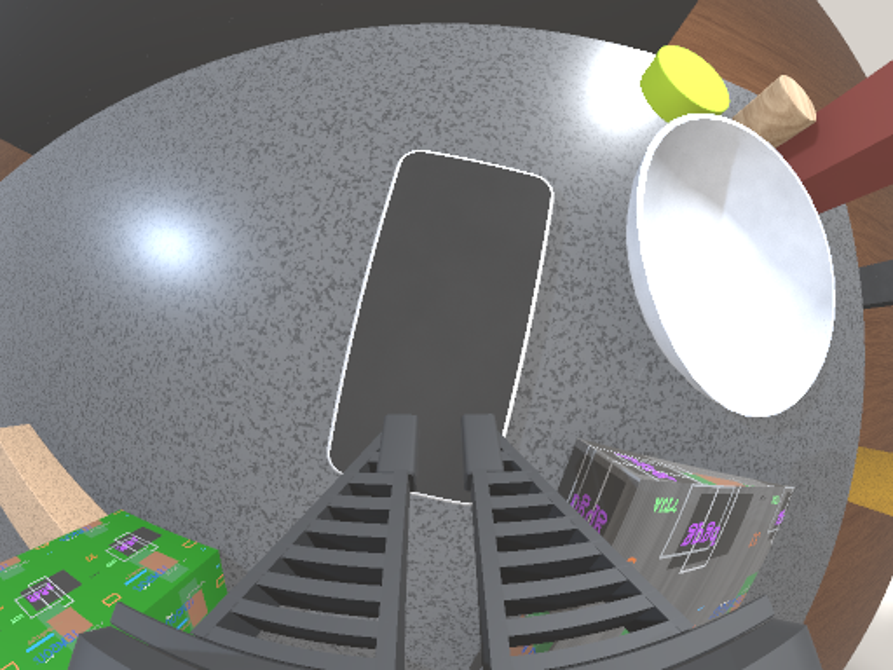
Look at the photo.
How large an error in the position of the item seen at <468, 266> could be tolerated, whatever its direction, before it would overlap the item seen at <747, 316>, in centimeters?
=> Approximately 3.7cm.
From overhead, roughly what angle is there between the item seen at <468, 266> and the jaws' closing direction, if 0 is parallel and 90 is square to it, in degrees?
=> Approximately 77 degrees.
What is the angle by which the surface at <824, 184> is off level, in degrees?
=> Approximately 90 degrees.
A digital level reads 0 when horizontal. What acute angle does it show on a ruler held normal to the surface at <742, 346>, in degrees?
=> Approximately 50 degrees.
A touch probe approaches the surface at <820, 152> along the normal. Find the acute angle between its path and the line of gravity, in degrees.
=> Approximately 90 degrees.
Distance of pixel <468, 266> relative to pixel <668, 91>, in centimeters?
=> Approximately 16.3cm.
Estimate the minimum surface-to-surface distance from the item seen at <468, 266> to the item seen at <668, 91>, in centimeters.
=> Approximately 10.4cm.
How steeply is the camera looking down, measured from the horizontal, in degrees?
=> Approximately 87 degrees.
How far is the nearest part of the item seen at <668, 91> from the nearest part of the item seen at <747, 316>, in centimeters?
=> Approximately 3.0cm.
